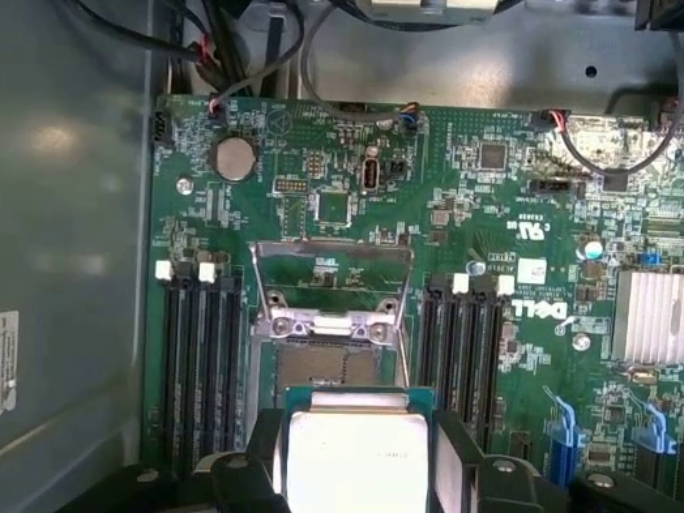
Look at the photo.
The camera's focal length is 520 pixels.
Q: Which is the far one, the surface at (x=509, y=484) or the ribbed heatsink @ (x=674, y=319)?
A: The ribbed heatsink @ (x=674, y=319).
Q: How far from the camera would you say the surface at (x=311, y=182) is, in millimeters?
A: 247mm.
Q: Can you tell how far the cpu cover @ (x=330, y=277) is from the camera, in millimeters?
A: 247mm.
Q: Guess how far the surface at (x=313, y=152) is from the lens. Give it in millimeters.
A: 246mm.
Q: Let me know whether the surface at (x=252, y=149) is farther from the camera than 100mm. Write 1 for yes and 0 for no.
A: 1
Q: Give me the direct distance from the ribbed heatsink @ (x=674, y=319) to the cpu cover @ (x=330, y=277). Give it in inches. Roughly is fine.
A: 6in.
